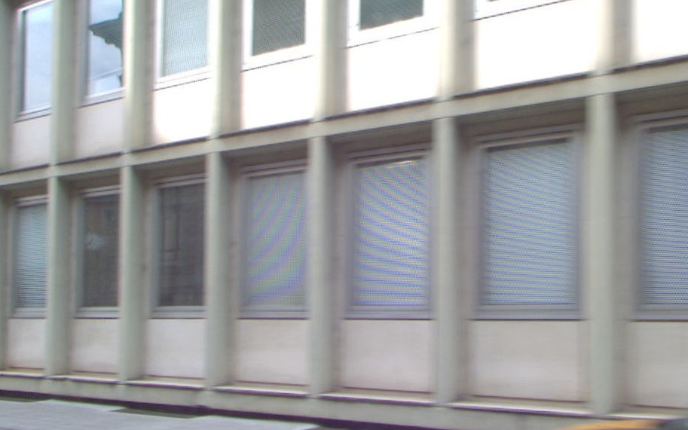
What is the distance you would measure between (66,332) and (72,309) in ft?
1.35

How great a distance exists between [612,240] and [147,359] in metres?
7.88

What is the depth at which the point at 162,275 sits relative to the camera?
495 inches

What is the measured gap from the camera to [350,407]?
963 cm

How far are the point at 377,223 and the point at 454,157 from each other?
1489 millimetres

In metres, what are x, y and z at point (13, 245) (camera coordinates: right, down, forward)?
(-6.45, 0.61, 14.75)

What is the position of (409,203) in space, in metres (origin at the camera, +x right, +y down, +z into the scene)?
(0.89, -0.14, 9.99)

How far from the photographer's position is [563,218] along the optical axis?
880 centimetres

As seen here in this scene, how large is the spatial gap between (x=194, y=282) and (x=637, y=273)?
10263mm

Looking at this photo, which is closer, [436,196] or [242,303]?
[436,196]

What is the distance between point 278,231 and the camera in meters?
11.2

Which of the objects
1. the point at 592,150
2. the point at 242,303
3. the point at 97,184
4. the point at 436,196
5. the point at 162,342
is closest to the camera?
the point at 592,150

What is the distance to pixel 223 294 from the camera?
1134 centimetres

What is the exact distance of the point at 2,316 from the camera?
1457 cm

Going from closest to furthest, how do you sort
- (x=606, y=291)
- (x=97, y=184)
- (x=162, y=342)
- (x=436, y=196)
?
(x=606, y=291), (x=436, y=196), (x=162, y=342), (x=97, y=184)

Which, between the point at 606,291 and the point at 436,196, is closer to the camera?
the point at 606,291

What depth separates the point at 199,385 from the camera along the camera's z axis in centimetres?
1117

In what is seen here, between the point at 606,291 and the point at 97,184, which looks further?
the point at 97,184

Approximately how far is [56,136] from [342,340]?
22.8 ft

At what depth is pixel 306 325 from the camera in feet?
34.9

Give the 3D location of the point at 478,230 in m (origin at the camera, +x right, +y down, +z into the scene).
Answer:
(1.70, 0.19, 9.35)

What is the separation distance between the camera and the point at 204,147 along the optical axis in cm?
1172

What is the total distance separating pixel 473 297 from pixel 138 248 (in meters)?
6.07
